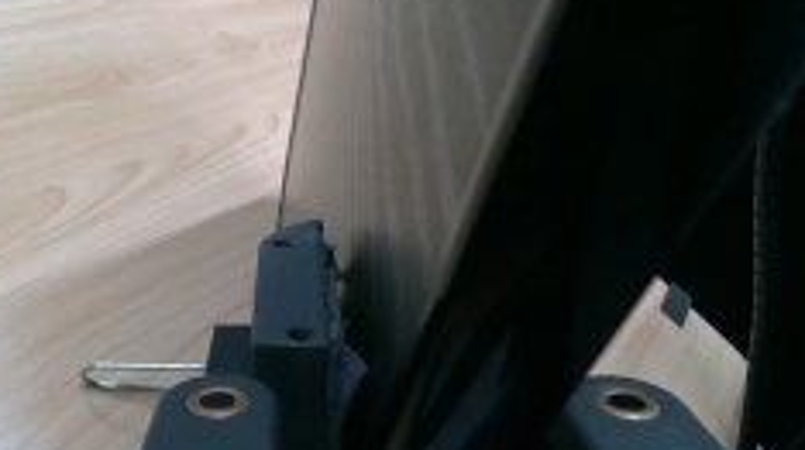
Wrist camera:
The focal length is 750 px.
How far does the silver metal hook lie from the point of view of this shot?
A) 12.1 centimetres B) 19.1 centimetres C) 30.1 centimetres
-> C
